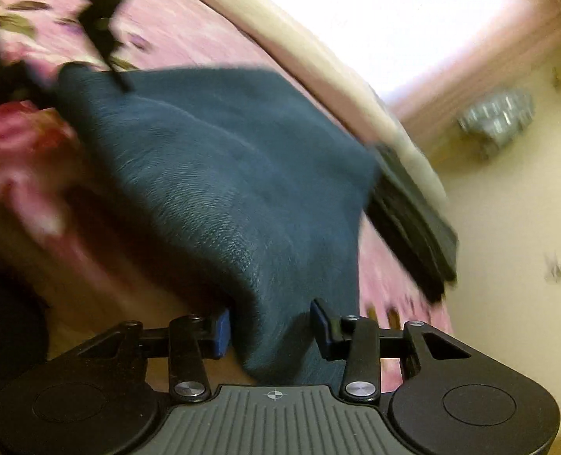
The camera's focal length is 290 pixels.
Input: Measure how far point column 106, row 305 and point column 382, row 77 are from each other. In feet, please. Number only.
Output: 5.9
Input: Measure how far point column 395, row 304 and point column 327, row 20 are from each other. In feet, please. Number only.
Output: 5.5
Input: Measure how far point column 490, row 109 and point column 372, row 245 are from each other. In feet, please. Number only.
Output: 5.0
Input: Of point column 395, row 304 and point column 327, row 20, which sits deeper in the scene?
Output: point column 327, row 20
